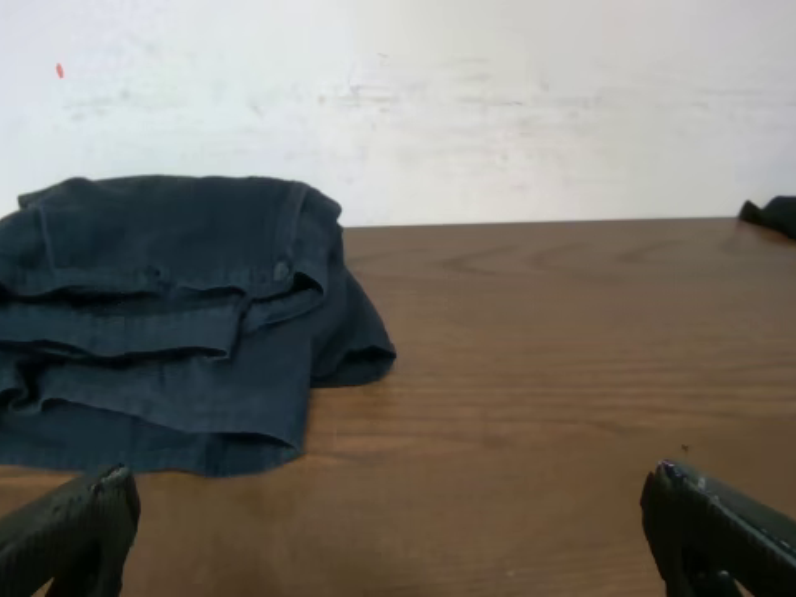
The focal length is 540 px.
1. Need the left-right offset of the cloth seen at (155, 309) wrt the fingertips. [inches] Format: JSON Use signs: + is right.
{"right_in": -6.4}
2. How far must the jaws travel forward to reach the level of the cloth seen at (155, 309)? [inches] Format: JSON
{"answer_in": 9.9}
